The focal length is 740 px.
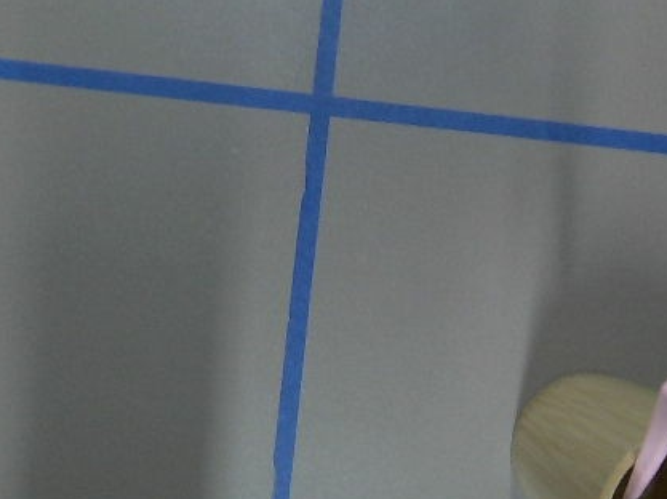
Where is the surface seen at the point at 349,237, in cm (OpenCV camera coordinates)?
(0.8, -0.6, 37.6)

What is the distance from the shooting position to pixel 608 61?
379mm

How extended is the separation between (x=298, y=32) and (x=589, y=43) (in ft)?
0.488

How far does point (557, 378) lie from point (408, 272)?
0.094 meters

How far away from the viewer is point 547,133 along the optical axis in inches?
14.85

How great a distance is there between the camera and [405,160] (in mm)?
378

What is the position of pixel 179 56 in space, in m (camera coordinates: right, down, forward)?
(-0.077, -0.096, 0.381)

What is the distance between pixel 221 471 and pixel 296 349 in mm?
72

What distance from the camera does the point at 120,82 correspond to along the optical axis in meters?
0.381

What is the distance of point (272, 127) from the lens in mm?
379

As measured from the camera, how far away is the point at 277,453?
0.372m

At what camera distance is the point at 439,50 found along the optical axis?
38.0 centimetres

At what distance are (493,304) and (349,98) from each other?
12.8 centimetres

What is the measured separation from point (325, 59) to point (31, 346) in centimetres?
20.6

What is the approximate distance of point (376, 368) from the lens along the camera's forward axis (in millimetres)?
373

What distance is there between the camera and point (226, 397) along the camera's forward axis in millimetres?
373

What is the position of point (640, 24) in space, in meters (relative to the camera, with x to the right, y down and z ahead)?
(0.158, -0.116, 0.379)

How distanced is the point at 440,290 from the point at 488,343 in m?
0.037
